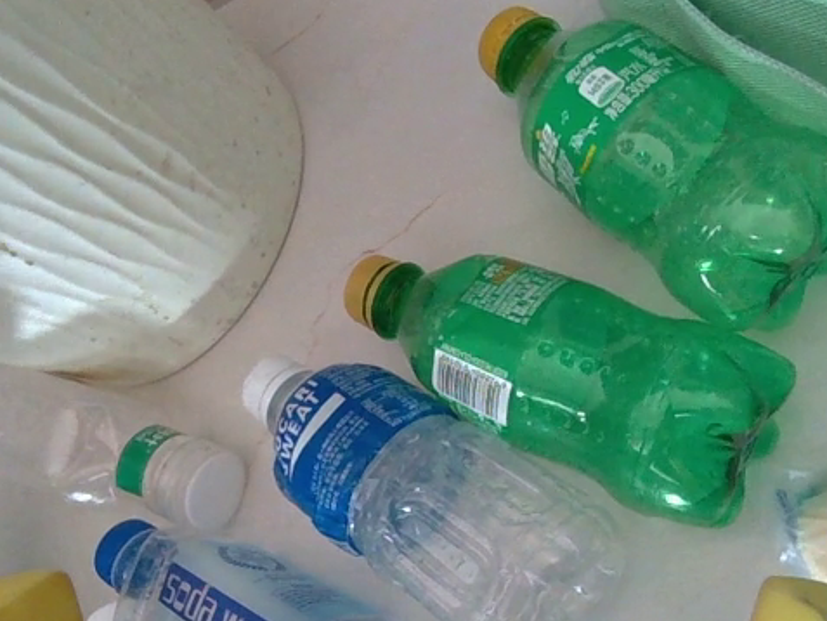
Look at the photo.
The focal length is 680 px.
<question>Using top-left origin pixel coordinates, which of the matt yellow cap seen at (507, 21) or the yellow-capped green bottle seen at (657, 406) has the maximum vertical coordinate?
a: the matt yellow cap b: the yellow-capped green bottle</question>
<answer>b</answer>
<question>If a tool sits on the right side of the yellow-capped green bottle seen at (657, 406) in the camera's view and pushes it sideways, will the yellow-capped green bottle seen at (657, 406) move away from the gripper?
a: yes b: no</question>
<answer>b</answer>
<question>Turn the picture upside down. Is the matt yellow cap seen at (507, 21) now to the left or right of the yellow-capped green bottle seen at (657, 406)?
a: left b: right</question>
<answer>b</answer>
